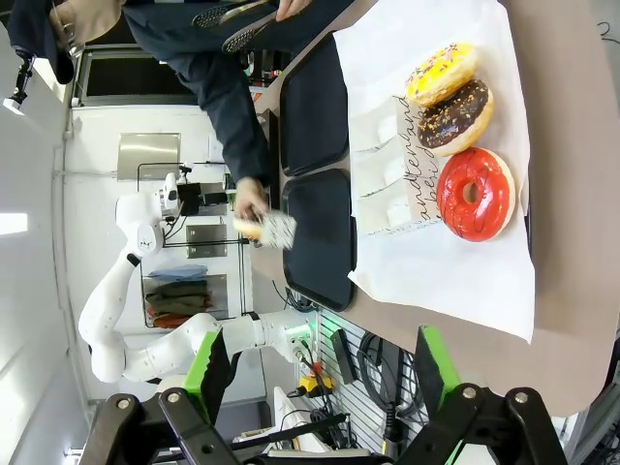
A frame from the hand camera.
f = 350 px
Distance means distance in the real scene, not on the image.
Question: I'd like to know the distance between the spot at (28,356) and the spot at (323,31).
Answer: 3.589 meters

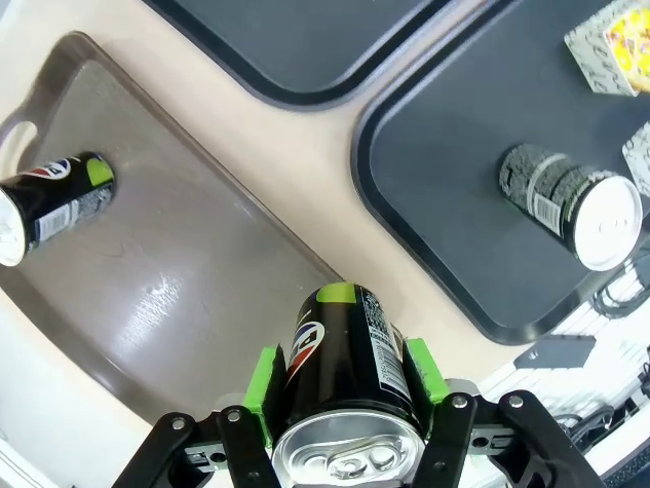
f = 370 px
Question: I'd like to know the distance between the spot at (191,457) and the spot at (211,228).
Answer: 0.217 meters

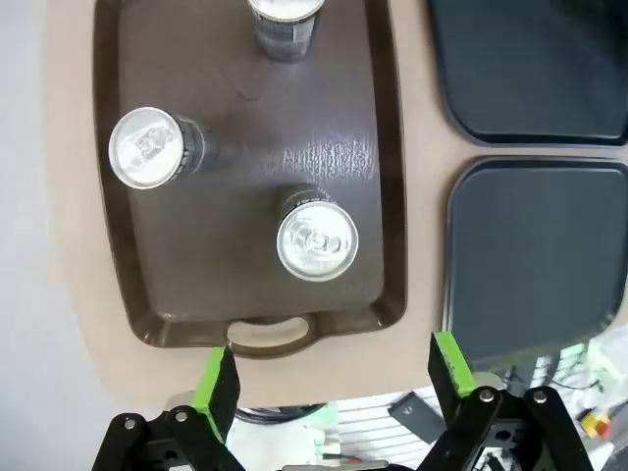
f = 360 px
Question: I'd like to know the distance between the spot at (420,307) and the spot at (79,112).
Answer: 0.422 meters

